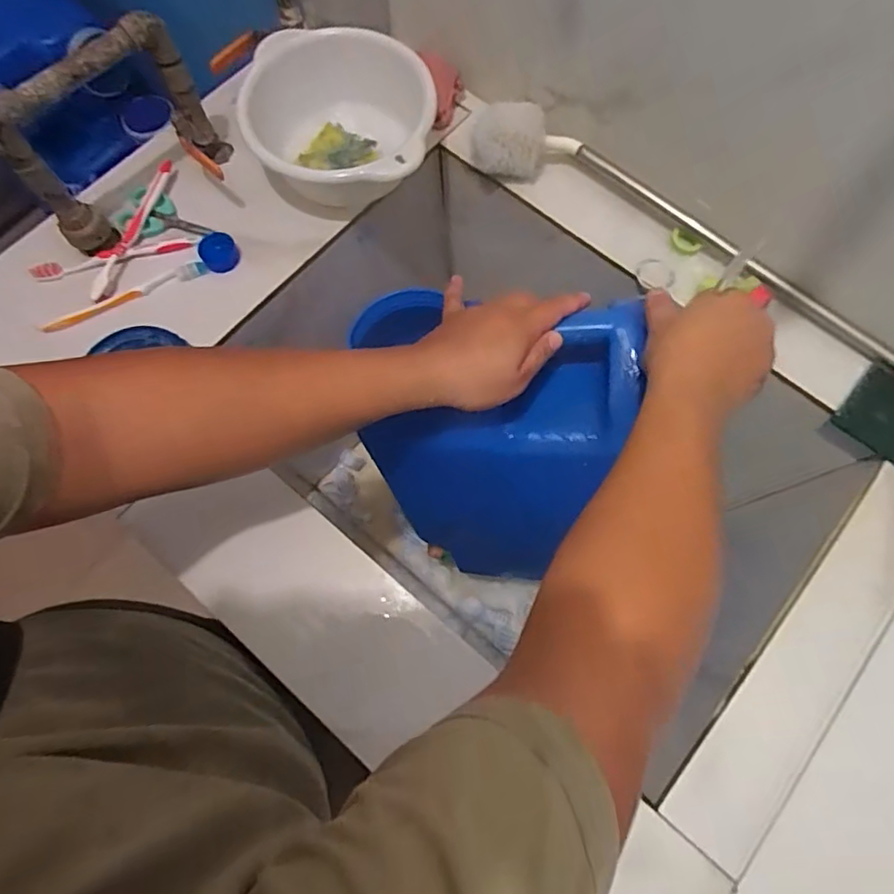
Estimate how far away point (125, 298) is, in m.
0.601
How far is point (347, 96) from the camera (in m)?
0.585
